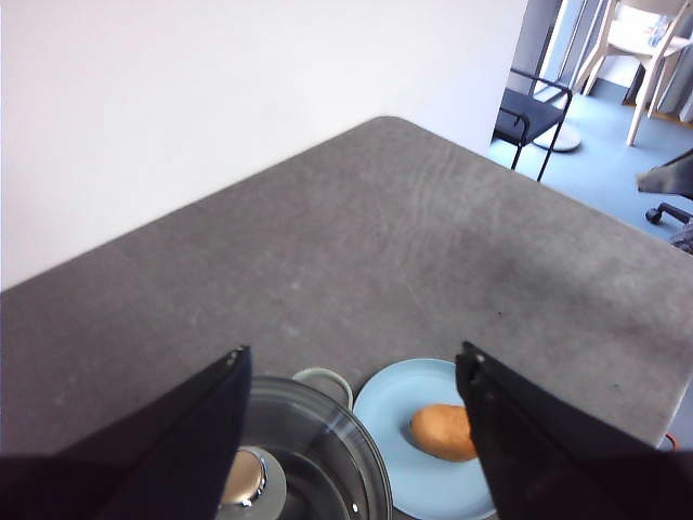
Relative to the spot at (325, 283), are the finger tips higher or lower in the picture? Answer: lower
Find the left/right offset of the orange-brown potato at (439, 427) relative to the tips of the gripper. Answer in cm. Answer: 9.3 cm right
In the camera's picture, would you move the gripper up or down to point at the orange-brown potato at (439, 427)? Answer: down
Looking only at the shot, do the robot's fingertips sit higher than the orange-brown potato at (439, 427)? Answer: yes
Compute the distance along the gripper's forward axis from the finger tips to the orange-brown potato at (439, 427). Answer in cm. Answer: about 32.8 cm
